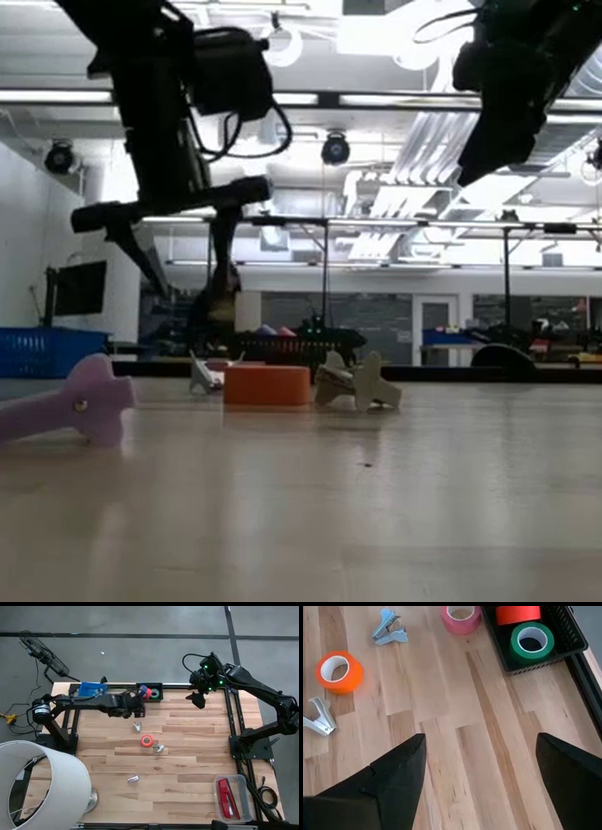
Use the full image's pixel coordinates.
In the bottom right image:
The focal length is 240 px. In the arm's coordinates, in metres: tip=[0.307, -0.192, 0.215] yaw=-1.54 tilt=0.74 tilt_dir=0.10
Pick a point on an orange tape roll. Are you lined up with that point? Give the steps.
Orange tape roll: pixel (339, 672)
Where the gripper would land, going straight down: (480, 778)
Error right in the picture ~ -0.214 m
Error up in the picture ~ 0.159 m
Picture right, in the arm's axes = (cos(yaw), sin(yaw)) = (cos(-1.54), sin(-1.54)) = (0.031, -1.000)
Picture up, in the arm's axes = (-sin(yaw), cos(yaw)) = (1.000, 0.031)
Move = error right * picture right + error up * picture up = -0.214 * (0.031, -1.000) + 0.159 * (1.000, 0.031) = (0.152, 0.219) m
Target = tip + move = (0.307, -0.192) + (0.152, 0.219) = (0.459, 0.027) m
Distance to move = sqrt(0.152**2 + 0.219**2) = 0.267 m
Lined up (within 0.02 m)? 0.267 >= 0.02, so no
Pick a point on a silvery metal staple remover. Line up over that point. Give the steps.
Silvery metal staple remover: pixel (325, 724)
Where the gripper would land, going straight down: (480, 778)
Error right in the picture ~ -0.214 m
Error up in the picture ~ 0.072 m
Picture right, in the arm's axes = (cos(yaw), sin(yaw)) = (cos(-1.54), sin(-1.54)) = (0.031, -1.000)
Picture up, in the arm's axes = (-sin(yaw), cos(yaw)) = (1.000, 0.031)
Move = error right * picture right + error up * picture up = -0.214 * (0.031, -1.000) + 0.072 * (1.000, 0.031) = (0.065, 0.216) m
Target = tip + move = (0.307, -0.192) + (0.065, 0.216) = (0.372, 0.024) m
Distance to move = sqrt(0.065**2 + 0.216**2) = 0.226 m
Lined up before moving (within 0.02 m)? 0.226 >= 0.02, so no
